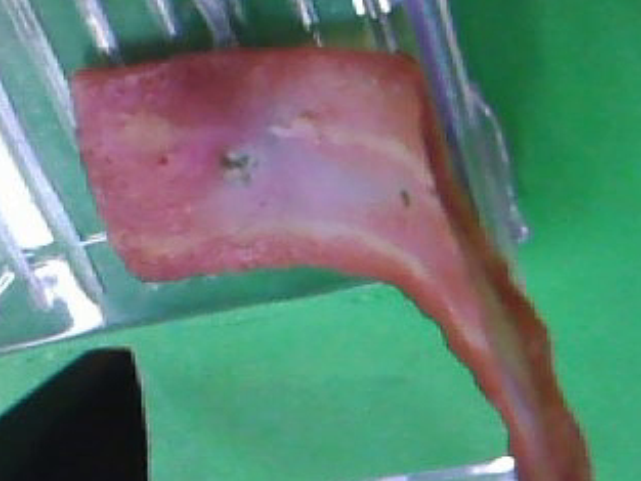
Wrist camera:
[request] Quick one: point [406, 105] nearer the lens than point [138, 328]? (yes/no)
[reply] yes
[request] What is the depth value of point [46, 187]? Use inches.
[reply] 7.3
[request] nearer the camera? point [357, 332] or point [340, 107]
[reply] point [340, 107]
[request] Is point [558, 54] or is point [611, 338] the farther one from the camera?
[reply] point [611, 338]
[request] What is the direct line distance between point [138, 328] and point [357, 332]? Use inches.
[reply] 1.6
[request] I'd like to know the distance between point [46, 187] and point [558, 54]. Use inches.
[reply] 3.6
